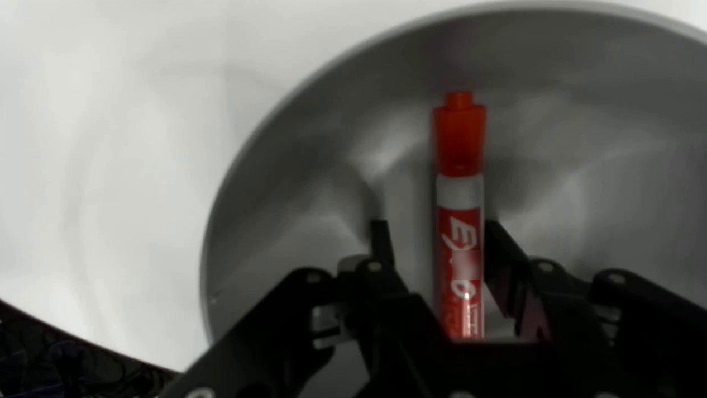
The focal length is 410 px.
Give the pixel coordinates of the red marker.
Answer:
(460, 192)

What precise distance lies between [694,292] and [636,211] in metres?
0.03

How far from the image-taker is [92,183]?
0.612ft

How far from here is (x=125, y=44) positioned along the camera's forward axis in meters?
0.16

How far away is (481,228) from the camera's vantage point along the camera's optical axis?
152 mm

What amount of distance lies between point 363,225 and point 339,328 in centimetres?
6.1

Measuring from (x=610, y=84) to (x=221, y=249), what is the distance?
12.7 cm

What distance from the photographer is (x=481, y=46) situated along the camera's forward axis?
116 mm

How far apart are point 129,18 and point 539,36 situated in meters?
0.15

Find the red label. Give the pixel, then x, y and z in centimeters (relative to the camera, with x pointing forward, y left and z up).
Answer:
(452,268), at (15.4, -3.7, -2.6)

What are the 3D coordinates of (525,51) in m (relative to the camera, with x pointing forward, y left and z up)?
(0.120, -0.050, 0.043)

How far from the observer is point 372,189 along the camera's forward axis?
6.60 inches

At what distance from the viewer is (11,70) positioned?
0.563ft

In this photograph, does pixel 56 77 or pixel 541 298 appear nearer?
pixel 541 298

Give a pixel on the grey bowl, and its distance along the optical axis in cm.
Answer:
(276, 233), 14.1 cm

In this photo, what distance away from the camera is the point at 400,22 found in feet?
0.50

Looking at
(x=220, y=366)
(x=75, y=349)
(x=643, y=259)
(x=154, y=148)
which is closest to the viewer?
(x=220, y=366)

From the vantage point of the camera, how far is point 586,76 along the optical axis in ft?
0.42

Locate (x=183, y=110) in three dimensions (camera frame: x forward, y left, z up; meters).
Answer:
(0.171, 0.071, 0.037)

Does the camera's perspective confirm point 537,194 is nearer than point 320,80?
No
